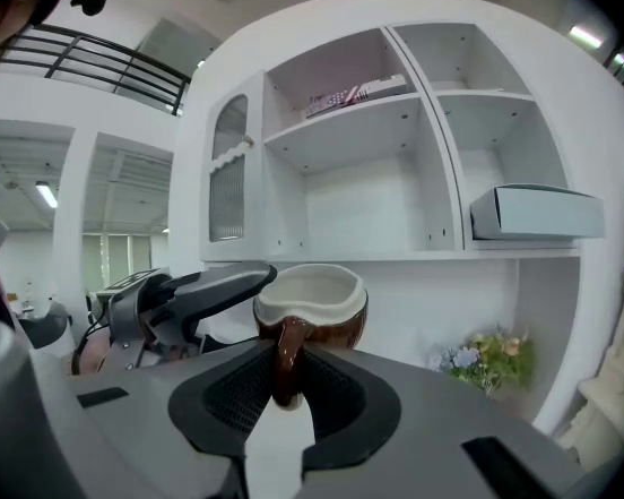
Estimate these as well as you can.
What's the straight distance from the brown handle at (287, 354) over to pixel (156, 192) in inches? 150 inches
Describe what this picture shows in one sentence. A gripper holds a brown and cream mug by its handle in front of a white wall cabinet with open shelves, with some flowers below it.
I'm trying to figure out if pixel (230, 275) or the brown handle at (287, 354) is closer to the camera. Which? the brown handle at (287, 354)
How far off is pixel (156, 192) from whoever took this picture in inches? 93 inches
State how much farther from the camera pixel (438, 293) is than pixel (434, 213). In inches, please. 4 inches
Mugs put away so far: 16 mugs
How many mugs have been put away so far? So far, 16 mugs have been put away.
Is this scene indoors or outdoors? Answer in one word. Indoors
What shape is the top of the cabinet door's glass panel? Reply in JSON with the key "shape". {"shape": "arched"}
